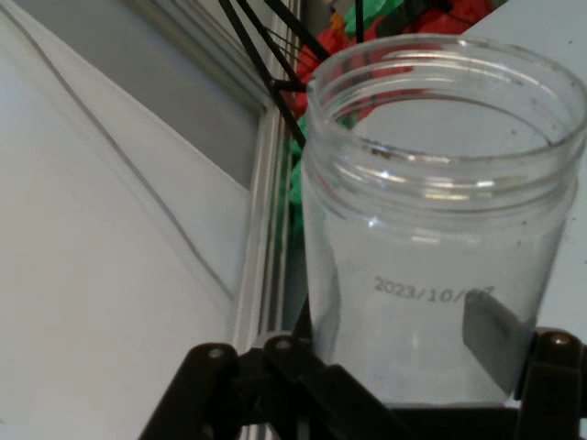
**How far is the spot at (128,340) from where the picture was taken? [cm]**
About 72.6 centimeters.

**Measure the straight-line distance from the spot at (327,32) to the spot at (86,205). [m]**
About 0.815 meters.

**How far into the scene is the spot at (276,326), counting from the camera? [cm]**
About 84.0 centimeters.

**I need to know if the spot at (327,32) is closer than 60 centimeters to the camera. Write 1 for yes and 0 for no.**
0

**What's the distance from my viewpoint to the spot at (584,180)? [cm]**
About 54.2 centimeters.

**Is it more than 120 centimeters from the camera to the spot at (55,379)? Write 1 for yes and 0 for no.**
0

